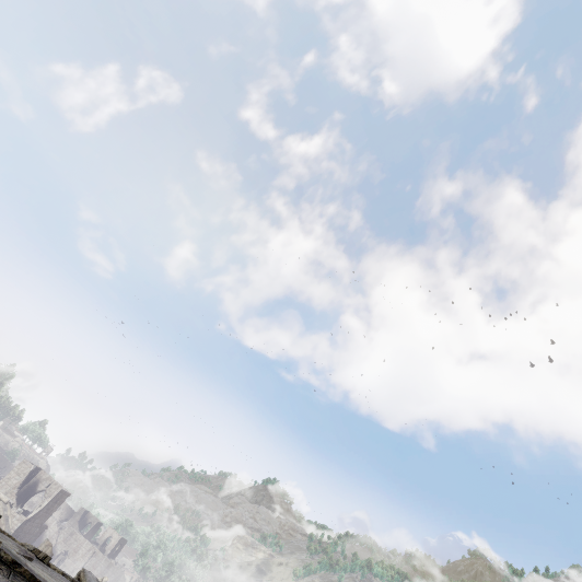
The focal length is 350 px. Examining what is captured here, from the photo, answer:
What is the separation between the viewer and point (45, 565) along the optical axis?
814cm

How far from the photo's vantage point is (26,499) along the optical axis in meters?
49.7

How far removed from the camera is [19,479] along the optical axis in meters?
46.2

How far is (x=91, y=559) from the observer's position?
73.2 metres

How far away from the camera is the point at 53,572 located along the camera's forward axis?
26.4ft

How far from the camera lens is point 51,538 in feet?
218

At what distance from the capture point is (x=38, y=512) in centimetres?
4594

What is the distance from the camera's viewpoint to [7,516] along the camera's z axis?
34.3 meters
